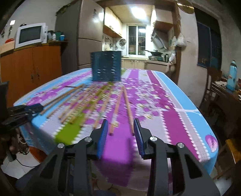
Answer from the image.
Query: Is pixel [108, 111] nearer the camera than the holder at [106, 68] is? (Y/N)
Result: Y
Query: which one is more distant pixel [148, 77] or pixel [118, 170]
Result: pixel [148, 77]
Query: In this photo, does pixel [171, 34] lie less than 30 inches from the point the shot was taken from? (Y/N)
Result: N
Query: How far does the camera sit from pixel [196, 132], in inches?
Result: 5.2 inches
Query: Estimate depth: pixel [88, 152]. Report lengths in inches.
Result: 2.4 inches
